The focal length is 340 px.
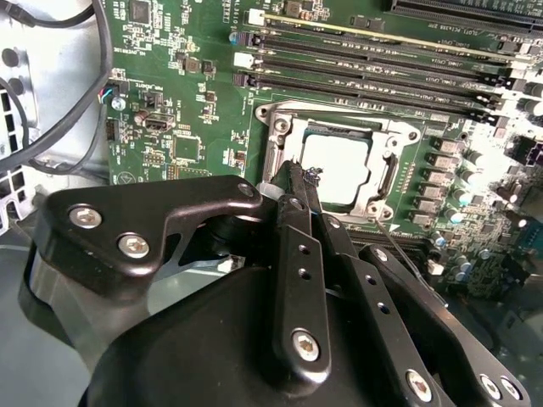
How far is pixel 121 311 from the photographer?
69 millimetres

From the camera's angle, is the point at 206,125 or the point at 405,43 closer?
the point at 405,43

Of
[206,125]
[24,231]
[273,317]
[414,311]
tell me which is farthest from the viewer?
[24,231]

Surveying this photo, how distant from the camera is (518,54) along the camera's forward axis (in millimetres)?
184

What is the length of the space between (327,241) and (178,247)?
49 mm

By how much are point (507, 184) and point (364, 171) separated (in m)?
0.100

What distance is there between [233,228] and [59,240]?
52 millimetres

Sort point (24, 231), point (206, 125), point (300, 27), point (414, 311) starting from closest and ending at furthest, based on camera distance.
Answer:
point (414, 311)
point (300, 27)
point (206, 125)
point (24, 231)

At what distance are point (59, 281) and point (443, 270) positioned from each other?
25.6cm

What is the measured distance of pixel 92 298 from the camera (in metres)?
0.069

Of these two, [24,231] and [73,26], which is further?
[24,231]

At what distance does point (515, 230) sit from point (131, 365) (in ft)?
0.881

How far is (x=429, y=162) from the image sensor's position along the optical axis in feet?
0.701

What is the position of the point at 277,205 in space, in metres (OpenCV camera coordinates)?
(0.002, 0.001, 0.123)

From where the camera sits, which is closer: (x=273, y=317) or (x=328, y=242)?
(x=273, y=317)

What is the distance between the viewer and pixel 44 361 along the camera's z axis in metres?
0.177

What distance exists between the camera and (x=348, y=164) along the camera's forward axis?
0.685 feet

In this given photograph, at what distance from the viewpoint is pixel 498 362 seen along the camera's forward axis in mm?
86

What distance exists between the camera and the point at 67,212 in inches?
2.86

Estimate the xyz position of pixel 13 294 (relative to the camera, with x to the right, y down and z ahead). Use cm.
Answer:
(-15.9, 5.7, 20.5)

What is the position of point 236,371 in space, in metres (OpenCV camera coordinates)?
(-0.006, 0.031, 0.062)

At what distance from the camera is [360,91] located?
0.194m

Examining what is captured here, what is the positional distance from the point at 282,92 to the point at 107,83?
0.100 m
